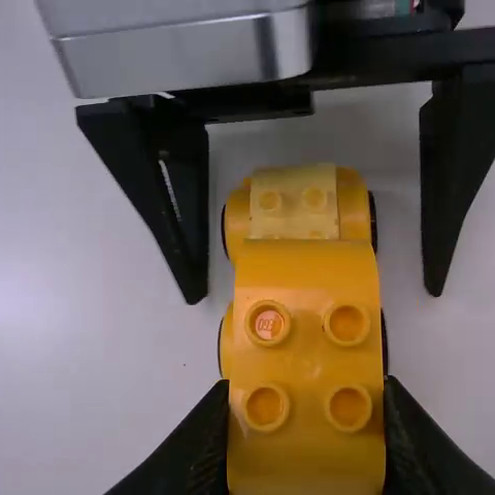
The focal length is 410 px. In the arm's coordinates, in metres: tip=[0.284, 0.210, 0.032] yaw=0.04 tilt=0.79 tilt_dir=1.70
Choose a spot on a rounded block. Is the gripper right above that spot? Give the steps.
Rounded block: pixel (306, 350)
Spot straight below the gripper: (305, 400)
Error right in the picture: about 0.002 m
Error up in the picture: about 0.010 m
Picture right, in the arm's axes = (cos(yaw), sin(yaw)) = (cos(0.04), sin(0.04)) = (0.999, 0.040)
Picture up, in the arm's axes = (-sin(yaw), cos(yaw)) = (-0.040, 0.999)
Move = error right * picture right + error up * picture up = 0.002 * (0.999, 0.040) + 0.010 * (-0.040, 0.999) = (0.002, 0.010) m
Goal = tip + move = (0.284, 0.210) + (0.002, 0.010) = (0.286, 0.220) m
Length of the move = sqrt(0.002^2 + 0.010^2) = 0.010 m
Lined up (within 0.02 m)? 0.010 < 0.02, so yes
